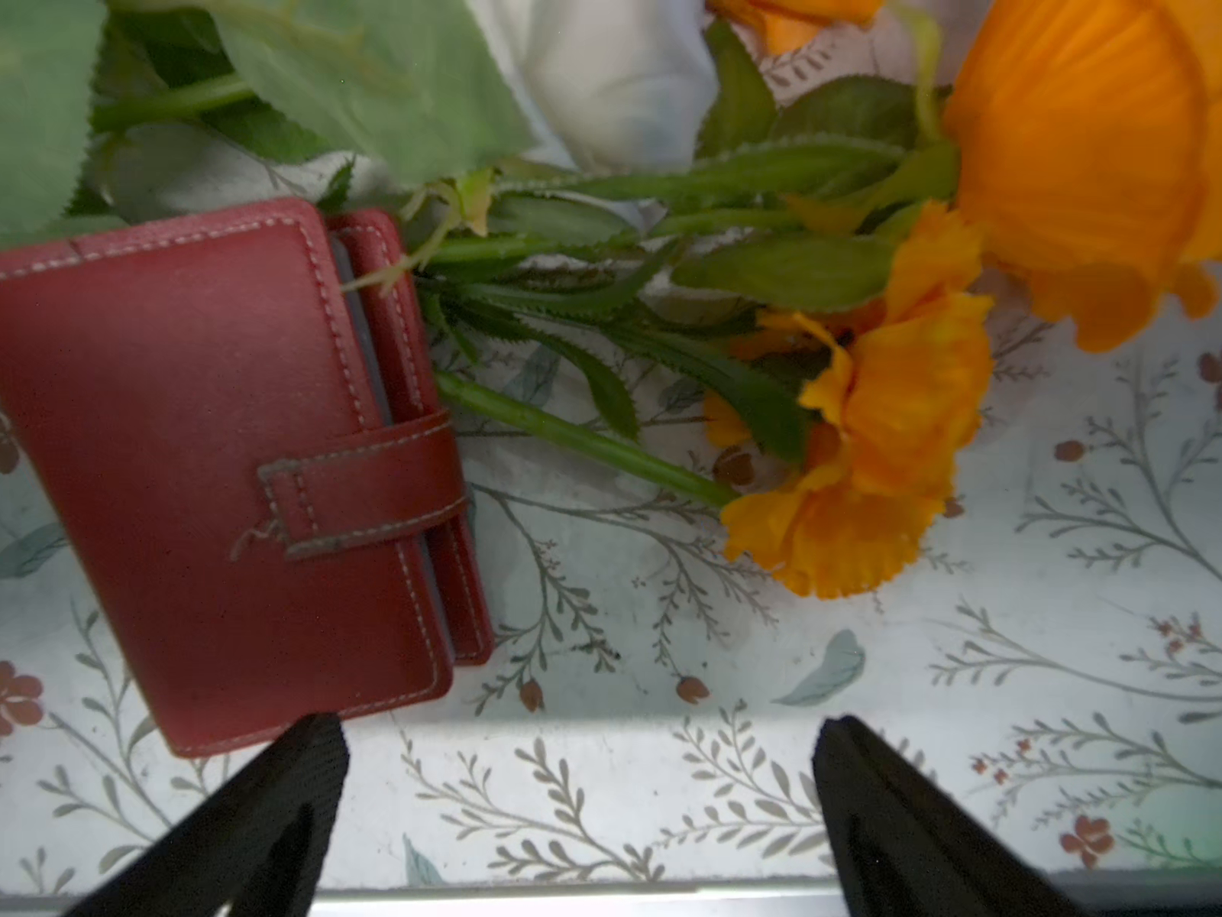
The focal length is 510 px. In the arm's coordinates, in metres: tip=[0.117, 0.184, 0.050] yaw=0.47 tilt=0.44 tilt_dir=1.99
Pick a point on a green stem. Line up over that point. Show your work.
Green stem: pixel (463, 393)
Where the gripper would land: (584, 642)
Offset right in the image ~ -0.028 m
Offset up in the image ~ 0.061 m
Image right, in the arm's axes = (cos(yaw), sin(yaw)) = (cos(0.47), sin(0.47)) = (0.892, 0.453)
Image up, in the arm's axes = (-sin(yaw), cos(yaw)) = (-0.453, 0.892)
Move = offset right * image right + offset up * image up = -0.028 * (0.892, 0.453) + 0.061 * (-0.453, 0.892) = (-0.053, 0.042) m
Target = tip + move = (0.117, 0.184) + (-0.053, 0.042) = (0.064, 0.226) m
Length of the move = sqrt((-0.053)**2 + 0.042**2) = 0.068 m
Lined up before the move (within 0.02 m)? 0.068 >= 0.02, so no
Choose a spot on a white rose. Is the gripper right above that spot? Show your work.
White rose: pixel (605, 65)
Where the gripper would land: (584, 642)
Offset right in the image ~ 0.001 m
Offset up in the image ~ 0.102 m
Image right, in the arm's axes = (cos(yaw), sin(yaw)) = (cos(0.47), sin(0.47)) = (0.892, 0.453)
Image up, in the arm's axes = (-sin(yaw), cos(yaw)) = (-0.453, 0.892)
Move = offset right * image right + offset up * image up = 0.001 * (0.892, 0.453) + 0.102 * (-0.453, 0.892) = (-0.045, 0.091) m
Target = tip + move = (0.117, 0.184) + (-0.045, 0.091) = (0.072, 0.275) m
Length of the move = sqrt((-0.045)**2 + 0.091**2) = 0.102 m
Lined up (within 0.02 m)? 0.102 >= 0.02, so no
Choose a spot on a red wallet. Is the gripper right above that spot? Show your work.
Red wallet: pixel (223, 403)
Where the gripper would land: (584, 642)
Offset right in the image ~ -0.071 m
Offset up in the image ~ 0.059 m
Image right, in the arm's axes = (cos(yaw), sin(yaw)) = (cos(0.47), sin(0.47)) = (0.892, 0.453)
Image up, in the arm's axes = (-sin(yaw), cos(yaw)) = (-0.453, 0.892)
Move = offset right * image right + offset up * image up = -0.071 * (0.892, 0.453) + 0.059 * (-0.453, 0.892) = (-0.090, 0.020) m
Target = tip + move = (0.117, 0.184) + (-0.090, 0.020) = (0.027, 0.204) m
Length of the move = sqrt((-0.090)**2 + 0.020**2) = 0.092 m
Lined up (within 0.02 m)? 0.092 >= 0.02, so no
